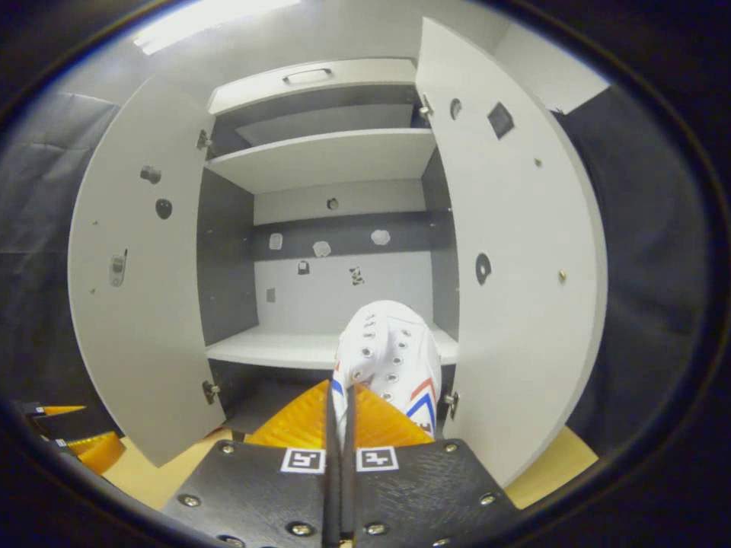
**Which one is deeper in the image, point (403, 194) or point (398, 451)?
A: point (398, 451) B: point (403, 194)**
B: point (403, 194)

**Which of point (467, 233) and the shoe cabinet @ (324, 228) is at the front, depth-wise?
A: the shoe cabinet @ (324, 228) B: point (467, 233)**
B: point (467, 233)

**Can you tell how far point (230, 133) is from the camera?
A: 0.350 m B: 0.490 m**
B: 0.490 m

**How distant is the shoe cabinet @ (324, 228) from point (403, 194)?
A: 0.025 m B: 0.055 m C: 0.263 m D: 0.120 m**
C: 0.263 m

